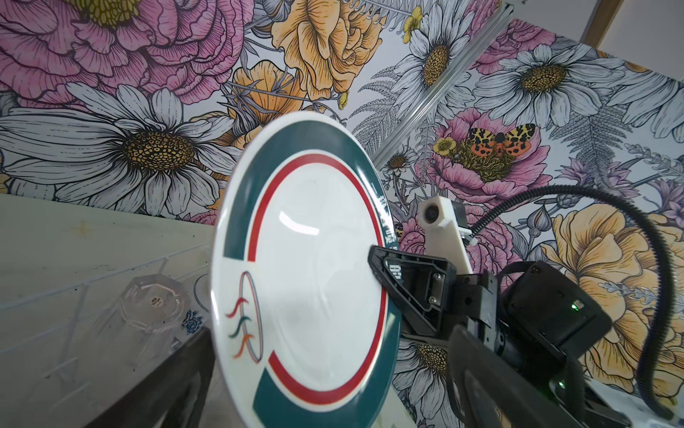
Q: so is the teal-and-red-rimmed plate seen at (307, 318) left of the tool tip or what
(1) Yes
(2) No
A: (1)
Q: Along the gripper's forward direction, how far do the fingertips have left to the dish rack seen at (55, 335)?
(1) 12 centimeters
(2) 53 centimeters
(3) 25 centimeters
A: (1)
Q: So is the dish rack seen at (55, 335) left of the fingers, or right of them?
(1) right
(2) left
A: (2)
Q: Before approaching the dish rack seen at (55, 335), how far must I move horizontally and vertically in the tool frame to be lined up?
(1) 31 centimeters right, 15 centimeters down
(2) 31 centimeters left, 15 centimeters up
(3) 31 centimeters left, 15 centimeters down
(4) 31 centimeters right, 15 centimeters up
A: (3)
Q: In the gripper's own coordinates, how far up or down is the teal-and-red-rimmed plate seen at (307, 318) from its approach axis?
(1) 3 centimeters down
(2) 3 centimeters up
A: (1)
